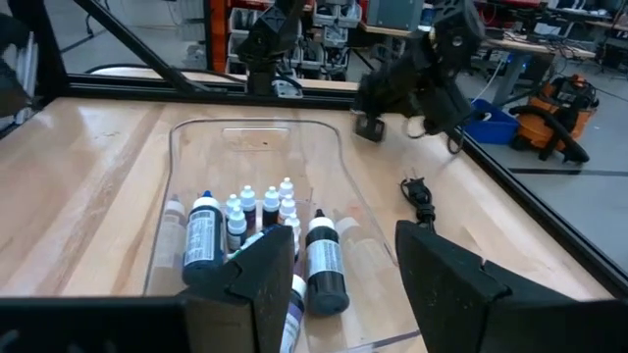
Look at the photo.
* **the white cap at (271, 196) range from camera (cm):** 32.6
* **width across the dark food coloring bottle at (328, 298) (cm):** 2.9
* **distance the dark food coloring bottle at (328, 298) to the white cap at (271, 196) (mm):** 122
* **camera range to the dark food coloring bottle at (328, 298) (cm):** 24.7
